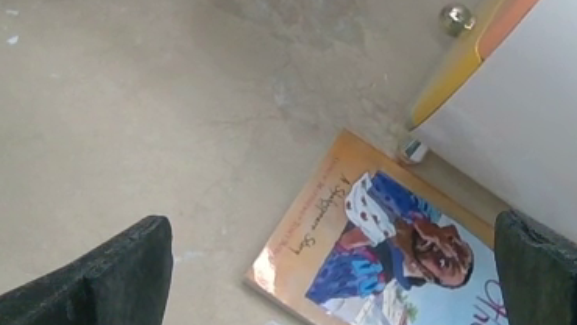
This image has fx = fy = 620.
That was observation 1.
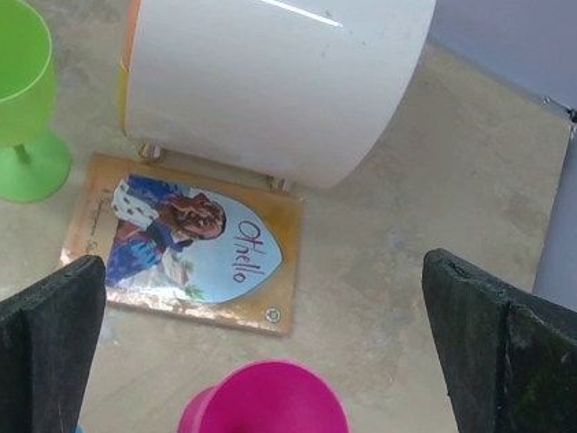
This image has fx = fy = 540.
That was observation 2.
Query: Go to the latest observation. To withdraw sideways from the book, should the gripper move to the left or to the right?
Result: right
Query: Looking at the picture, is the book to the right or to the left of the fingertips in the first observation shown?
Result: right
